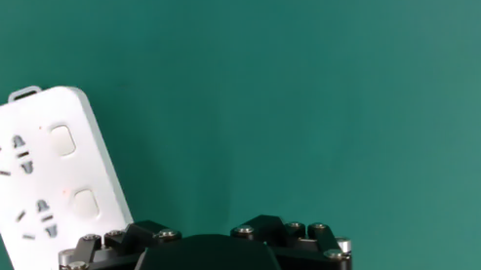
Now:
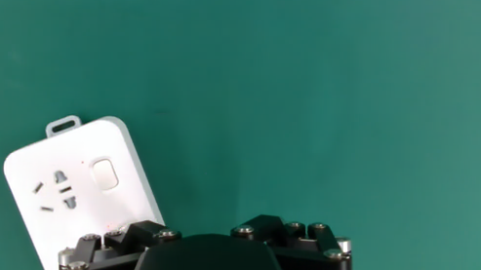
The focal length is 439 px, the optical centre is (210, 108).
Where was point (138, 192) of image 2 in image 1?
[94, 159]
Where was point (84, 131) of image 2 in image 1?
[43, 97]
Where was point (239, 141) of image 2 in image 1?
[198, 116]
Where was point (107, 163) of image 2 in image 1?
[65, 129]
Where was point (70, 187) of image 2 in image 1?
[28, 152]
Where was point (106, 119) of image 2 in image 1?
[66, 87]
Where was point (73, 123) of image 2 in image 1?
[35, 92]
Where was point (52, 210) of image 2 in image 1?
[9, 174]
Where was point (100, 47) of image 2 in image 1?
[64, 21]
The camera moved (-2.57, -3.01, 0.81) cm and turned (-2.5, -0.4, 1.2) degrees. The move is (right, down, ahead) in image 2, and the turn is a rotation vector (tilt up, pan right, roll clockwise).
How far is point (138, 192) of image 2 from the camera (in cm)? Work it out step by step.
Same point in image 1: (94, 159)
Lens distortion: small
Corrected for the turn = (94, 159) rotated by (2.5, 0.4, -1.2) degrees = (99, 142)
Parallax in y = 142 - 192 = -50 px
Pixels from centre = 142 - 108 = 34 px
Depth = (focal length · move down - pixels from centre · move ahead) / parallax = (439 · (-3.01) - 34 · 0.81) / (-50) = (-1321.39 - 27.54) / (-50) = -1348.93 / (-50) = 27.0 cm
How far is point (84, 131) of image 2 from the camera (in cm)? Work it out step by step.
Same point in image 1: (43, 97)
Lens distortion: small
Corrected for the turn = (43, 97) rotated by (2.5, 0.4, -1.2) degrees = (46, 81)
Parallax in y = 81 - 131 = -50 px
Pixels from centre = 81 - 108 = -27 px
Depth = (focal length · move down - pixels from centre · move ahead) / parallax = (439 · (-3.01) - (-27) · 0.81) / (-50) = (-1321.39 - (-21.87)) / (-50) = -1299.52 / (-50) = 26.0 cm
